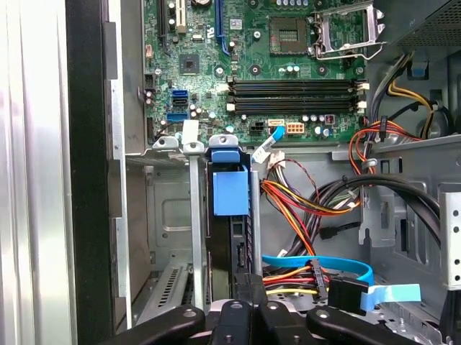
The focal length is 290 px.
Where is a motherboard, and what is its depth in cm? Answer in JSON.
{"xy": [233, 65], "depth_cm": 31.0}
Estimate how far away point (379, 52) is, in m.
0.304
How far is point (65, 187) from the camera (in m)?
0.151
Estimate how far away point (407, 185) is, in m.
0.236
